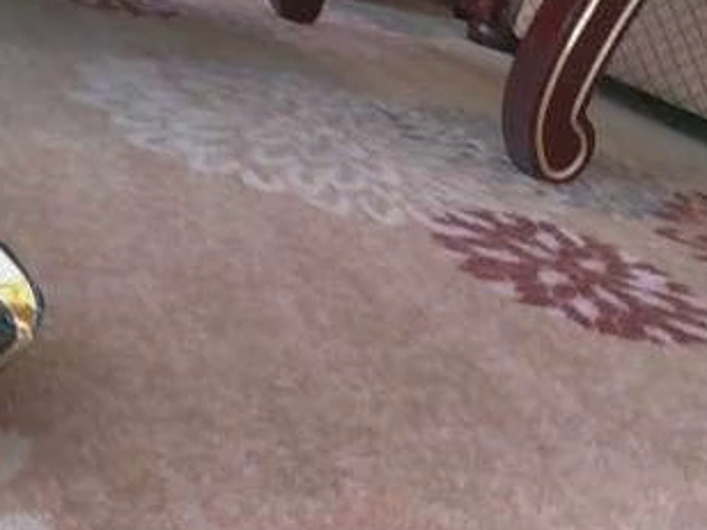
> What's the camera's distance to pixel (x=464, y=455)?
15.0 inches
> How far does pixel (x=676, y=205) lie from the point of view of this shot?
38.3 inches
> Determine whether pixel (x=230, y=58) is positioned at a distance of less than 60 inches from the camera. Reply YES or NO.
YES
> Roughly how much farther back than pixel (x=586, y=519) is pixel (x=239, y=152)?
13.9 inches
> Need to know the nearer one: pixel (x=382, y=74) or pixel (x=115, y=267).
pixel (x=115, y=267)
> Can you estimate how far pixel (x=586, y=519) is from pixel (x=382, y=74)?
36.2 inches
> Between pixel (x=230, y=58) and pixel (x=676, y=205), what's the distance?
20.1 inches
